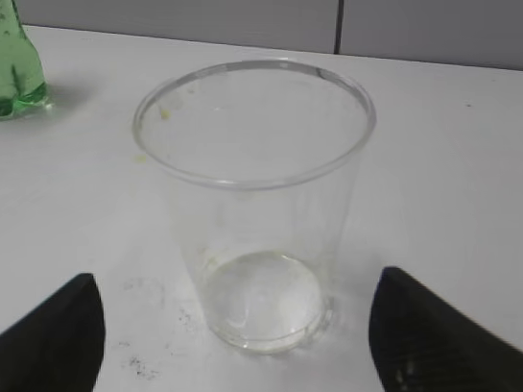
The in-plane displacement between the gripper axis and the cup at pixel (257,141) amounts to 1.0 cm to the right and 1.7 cm up.
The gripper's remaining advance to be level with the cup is 9.9 cm.
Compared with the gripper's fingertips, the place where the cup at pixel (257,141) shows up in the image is higher.
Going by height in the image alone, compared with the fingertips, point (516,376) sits lower.
